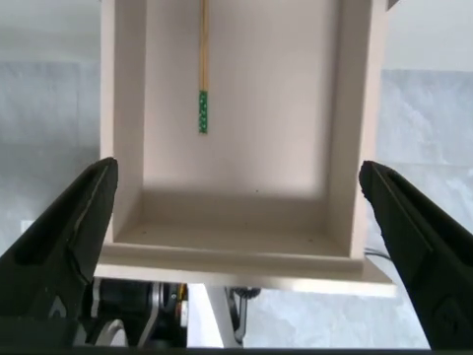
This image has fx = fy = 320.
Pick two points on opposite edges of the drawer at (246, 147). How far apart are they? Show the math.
Physical span ~ 35.3 cm
Endpoints: (101, 147), (373, 147)
Apparent span = 373 - 101 = 272 px
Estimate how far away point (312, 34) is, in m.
0.518
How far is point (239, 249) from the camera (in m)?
0.430
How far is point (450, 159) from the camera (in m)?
0.860
